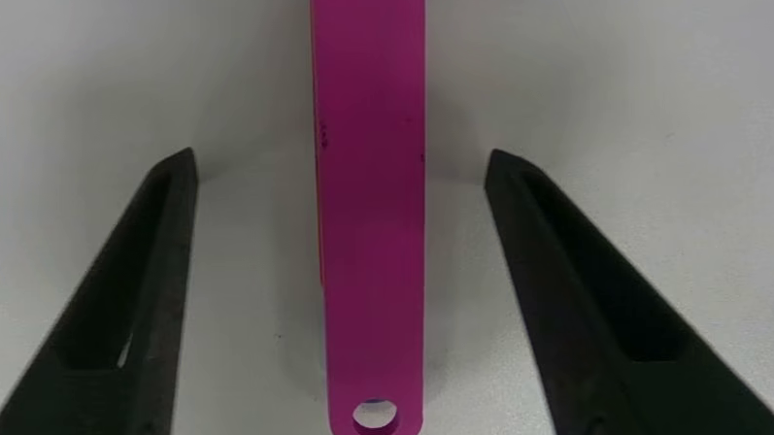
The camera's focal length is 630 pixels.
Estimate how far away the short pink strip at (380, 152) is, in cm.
11.5
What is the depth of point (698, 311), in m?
0.138
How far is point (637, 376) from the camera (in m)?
0.076
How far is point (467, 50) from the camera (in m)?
0.126
